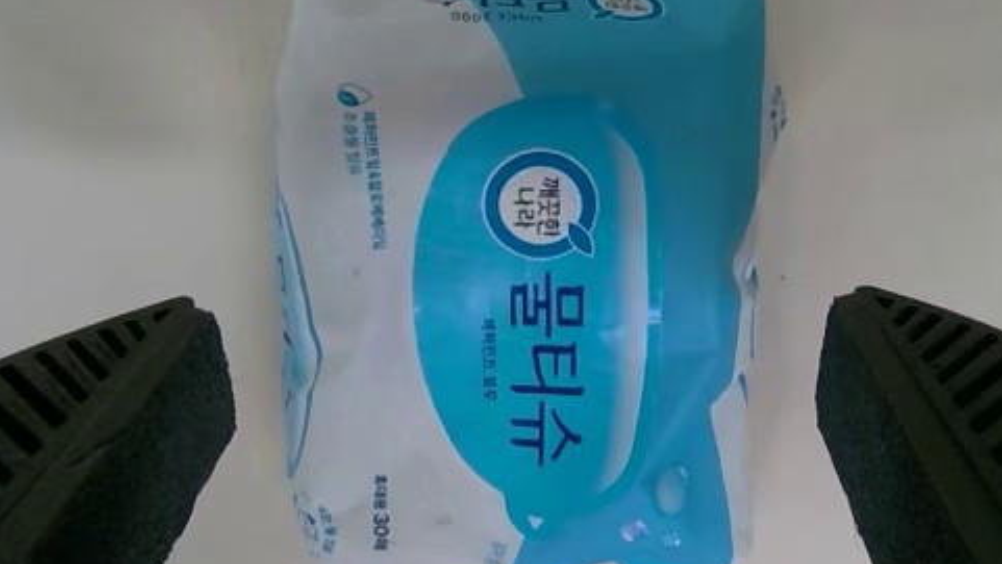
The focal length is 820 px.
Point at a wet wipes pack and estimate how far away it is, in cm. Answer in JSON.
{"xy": [528, 132], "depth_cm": 12.0}
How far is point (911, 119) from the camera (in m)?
0.178
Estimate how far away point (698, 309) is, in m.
0.129
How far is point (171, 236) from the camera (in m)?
0.175
